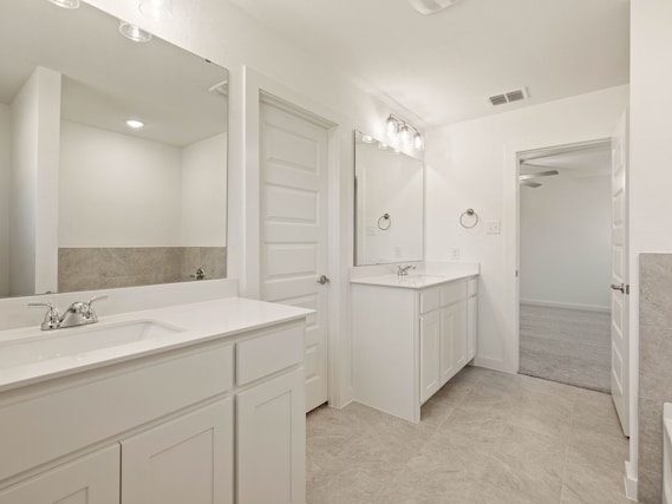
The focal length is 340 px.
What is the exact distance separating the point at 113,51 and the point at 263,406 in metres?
1.50

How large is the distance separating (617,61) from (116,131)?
3.02 meters

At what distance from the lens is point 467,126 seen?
3306mm

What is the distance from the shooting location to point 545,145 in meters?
2.89

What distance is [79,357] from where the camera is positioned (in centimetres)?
85

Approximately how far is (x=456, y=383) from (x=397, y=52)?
256 cm

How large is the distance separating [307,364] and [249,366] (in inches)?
45.5

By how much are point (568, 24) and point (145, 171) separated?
2380 mm

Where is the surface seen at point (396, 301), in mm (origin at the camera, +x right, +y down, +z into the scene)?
(402, 331, 2267)

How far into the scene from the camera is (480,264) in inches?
127

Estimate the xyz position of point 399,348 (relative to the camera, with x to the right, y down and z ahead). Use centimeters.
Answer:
(42, 64, 225)

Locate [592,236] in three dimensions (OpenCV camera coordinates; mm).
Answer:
(4244, -254, 5655)

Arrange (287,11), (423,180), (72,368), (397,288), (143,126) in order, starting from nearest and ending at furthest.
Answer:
(72,368)
(143,126)
(287,11)
(397,288)
(423,180)

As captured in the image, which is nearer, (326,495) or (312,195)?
(326,495)

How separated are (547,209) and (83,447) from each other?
274 inches

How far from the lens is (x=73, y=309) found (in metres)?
1.15

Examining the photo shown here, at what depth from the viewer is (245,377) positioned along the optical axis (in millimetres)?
1156

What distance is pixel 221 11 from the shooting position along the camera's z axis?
1703mm

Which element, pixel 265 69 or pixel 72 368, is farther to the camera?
pixel 265 69

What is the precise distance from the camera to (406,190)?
3.30 meters

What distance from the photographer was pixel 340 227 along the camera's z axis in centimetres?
239

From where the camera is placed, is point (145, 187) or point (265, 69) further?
point (265, 69)

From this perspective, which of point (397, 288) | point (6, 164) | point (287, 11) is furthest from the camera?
point (397, 288)
